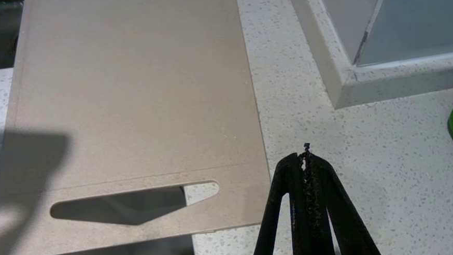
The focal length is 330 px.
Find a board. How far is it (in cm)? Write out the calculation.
Location: (129, 103)
Edge pixels: (5, 126), (260, 126)
Apparent size = 260 - 5 = 255 px
Actual size ≈ 25.1 cm
Distance from the camera = focal length · actual size / apparent size = 330 · 25.1 / 255 = 32.5 cm
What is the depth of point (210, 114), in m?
0.330
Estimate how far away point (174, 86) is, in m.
0.341
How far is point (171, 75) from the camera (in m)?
0.346
